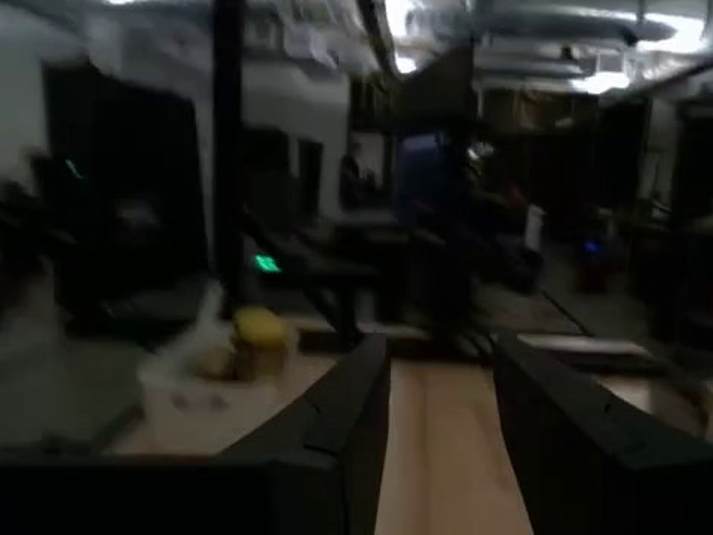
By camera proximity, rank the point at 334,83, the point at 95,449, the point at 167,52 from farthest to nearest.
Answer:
the point at 334,83
the point at 167,52
the point at 95,449

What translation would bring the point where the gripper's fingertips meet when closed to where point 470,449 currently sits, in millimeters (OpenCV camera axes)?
(106, 183, 420)

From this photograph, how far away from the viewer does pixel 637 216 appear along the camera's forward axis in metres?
4.224

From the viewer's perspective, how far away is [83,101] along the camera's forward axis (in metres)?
2.603

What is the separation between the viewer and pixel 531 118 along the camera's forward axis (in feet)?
14.641

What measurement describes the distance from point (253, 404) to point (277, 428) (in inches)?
17.89

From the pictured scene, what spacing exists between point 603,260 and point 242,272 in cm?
436.1

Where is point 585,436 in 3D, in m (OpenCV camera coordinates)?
(0.031, 0.023, 0.062)

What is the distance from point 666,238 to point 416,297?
145.32 inches

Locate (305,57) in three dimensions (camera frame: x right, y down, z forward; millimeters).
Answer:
(-373, -1563, 3656)

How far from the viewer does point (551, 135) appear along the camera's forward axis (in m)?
4.419

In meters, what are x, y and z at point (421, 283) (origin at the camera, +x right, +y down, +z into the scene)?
(0.105, 0.025, 0.774)

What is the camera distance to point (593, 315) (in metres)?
3.911

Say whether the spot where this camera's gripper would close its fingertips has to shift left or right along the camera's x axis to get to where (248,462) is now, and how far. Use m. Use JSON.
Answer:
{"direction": "left", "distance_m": 0.029}

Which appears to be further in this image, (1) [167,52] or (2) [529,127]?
(2) [529,127]

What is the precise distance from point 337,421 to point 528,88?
4.905 metres

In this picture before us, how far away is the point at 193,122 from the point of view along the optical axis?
316.8 centimetres

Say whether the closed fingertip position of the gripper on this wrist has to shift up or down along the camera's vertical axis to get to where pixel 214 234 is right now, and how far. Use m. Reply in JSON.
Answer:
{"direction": "up", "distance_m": 0.072}

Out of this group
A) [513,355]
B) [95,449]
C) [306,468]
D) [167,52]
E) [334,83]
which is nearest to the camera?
[306,468]

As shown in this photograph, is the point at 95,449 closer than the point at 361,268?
Yes

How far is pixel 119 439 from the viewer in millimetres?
537

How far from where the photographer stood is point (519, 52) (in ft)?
13.423

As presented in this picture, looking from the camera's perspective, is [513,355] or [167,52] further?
[167,52]

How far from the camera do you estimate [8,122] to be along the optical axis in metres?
3.091

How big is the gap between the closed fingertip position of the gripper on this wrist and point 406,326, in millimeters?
831

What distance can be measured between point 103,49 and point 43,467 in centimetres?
390.7

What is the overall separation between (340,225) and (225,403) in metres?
0.887
